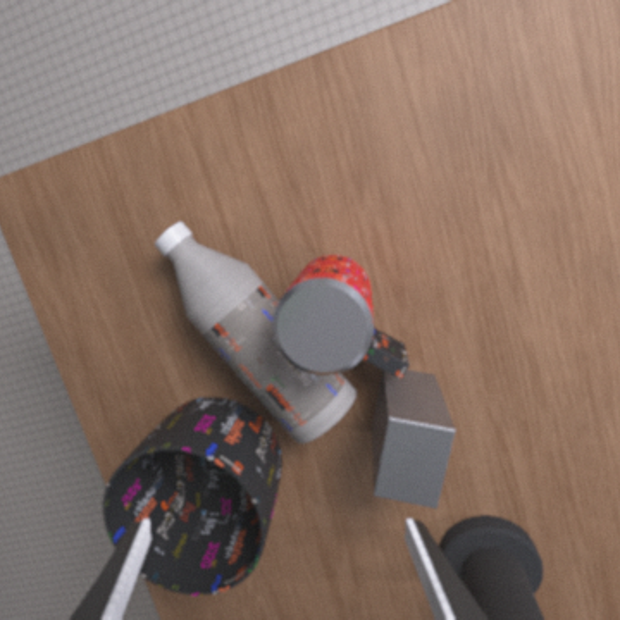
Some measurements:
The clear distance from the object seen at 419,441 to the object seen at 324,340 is 48 millimetres.
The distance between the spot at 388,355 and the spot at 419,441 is 70 millimetres.
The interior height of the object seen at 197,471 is 99 millimetres.
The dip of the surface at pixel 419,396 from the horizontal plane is 90°.
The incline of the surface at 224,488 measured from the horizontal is 0°.
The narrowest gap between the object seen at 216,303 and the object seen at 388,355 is 29 millimetres.
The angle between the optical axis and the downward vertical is 15°.
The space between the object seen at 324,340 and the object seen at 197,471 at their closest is 105 millimetres.
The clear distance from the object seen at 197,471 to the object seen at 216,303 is 28 millimetres.
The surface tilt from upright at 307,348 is 90°.
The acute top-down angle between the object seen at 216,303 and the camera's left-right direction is 50°.
